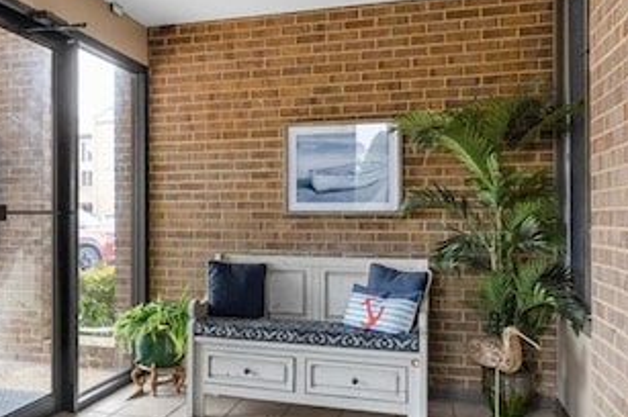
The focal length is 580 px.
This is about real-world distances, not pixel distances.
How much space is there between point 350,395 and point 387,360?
28 centimetres

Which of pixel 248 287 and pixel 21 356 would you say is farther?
pixel 248 287

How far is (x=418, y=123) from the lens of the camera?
3.47 m

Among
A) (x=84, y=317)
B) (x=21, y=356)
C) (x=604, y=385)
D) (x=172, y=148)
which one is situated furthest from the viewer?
(x=172, y=148)

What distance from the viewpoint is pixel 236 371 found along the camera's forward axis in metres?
3.30

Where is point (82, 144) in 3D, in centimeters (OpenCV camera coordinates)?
(-149, -41, 355)

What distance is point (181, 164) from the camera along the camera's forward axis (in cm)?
426

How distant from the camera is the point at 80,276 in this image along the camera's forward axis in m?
3.58

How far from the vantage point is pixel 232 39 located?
165 inches

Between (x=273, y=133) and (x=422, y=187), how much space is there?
110 centimetres

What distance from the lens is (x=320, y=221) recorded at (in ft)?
13.3

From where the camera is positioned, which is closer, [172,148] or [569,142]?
[569,142]

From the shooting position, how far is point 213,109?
13.8 ft

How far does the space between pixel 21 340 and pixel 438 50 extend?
10.3 feet

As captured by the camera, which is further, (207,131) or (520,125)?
(207,131)

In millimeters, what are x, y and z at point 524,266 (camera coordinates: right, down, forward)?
(1108, 314, 3252)

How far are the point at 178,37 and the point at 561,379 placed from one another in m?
3.45

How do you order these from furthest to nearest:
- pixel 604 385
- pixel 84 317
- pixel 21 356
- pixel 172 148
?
pixel 172 148
pixel 84 317
pixel 21 356
pixel 604 385

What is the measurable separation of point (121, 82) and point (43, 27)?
1.07 meters

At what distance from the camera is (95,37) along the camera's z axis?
3.60 meters

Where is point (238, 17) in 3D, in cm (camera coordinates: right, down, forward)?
(-57, -139, 416)

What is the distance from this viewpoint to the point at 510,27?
12.6 ft

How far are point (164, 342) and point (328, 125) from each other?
1.83 m
